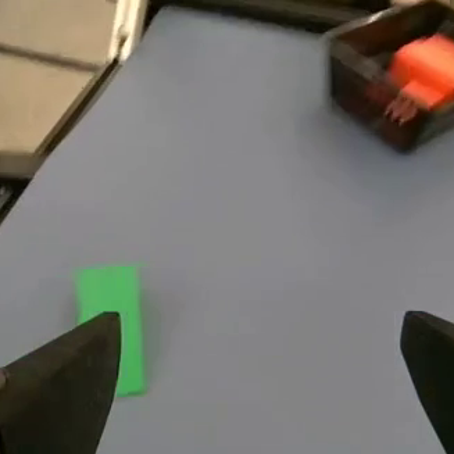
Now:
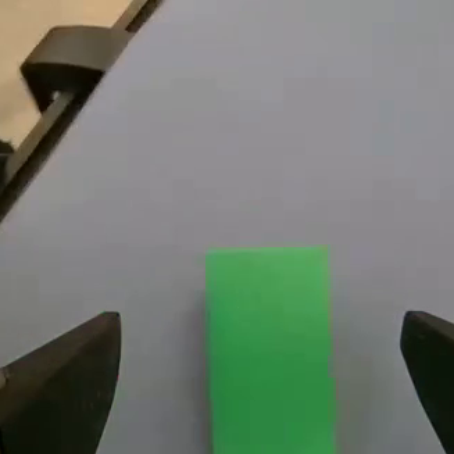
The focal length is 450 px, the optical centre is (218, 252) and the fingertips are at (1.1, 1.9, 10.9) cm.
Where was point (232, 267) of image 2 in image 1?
[87, 277]
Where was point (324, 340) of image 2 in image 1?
[132, 309]
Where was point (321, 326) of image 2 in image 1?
[131, 303]
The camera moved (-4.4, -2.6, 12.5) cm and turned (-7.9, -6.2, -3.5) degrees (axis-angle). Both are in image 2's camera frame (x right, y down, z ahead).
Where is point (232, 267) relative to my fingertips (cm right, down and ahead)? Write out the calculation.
Same point in image 1: (87, 277)
Lens distortion: small
Corrected for the turn = (87, 277) rotated by (7.9, 6.2, 3.5) degrees = (139, 209)
Shift in x = 139 - 232 = -93 px
Pixels from centre = 139 - 218 = -79 px
Depth = (focal length * move right - pixels from centre * move ahead) / shift = (450 * (-4.4) - (-79) * 12.5) / (-93) = (-1980 - (-987.5)) / (-93) = -992.5 / (-93) = 10.7 cm
Right of the camera = (x - centre x) * depth / focal length = (232 - 218) * 10.7 / 450 = 0.3 cm
Down from the camera = (y - centre y) * depth / focal length = (267 - 252) * 10.7 / 450 = 0.4 cm
Offset = (right, down, depth) - fingertips = (0.3, 0.4, 10.7) - (1.1, 1.9, 10.9) = (-0.8, -1.5, -0.2) cm
Would closing now pinch that exact spot? maybe
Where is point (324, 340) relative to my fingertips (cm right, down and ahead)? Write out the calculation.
Same point in image 1: (132, 309)
Lens distortion: small
Corrected for the turn = (132, 309) rotated by (7.9, 6.2, 3.5) degrees = (181, 242)
Shift in x = 181 - 324 = -143 px
Pixels from centre = 181 - 218 = -37 px
Depth = (focal length * move right - pixels from centre * move ahead) / shift = (450 * (-4.4) - (-37) * 12.5) / (-143) = (-1980 - (-462.5)) / (-143) = -1517.5 / (-143) = 10.6 cm
Right of the camera = (x - centre x) * depth / focal length = (324 - 218) * 10.6 / 450 = 2.5 cm
Down from the camera = (y - centre y) * depth / focal length = (340 - 252) * 10.6 / 450 = 2.1 cm
Offset = (right, down, depth) - fingertips = (2.5, 2.1, 10.6) - (1.1, 1.9, 10.9) = (1.4, 0.2, -0.3) cm
Would closing now pinch that exact spot? yes
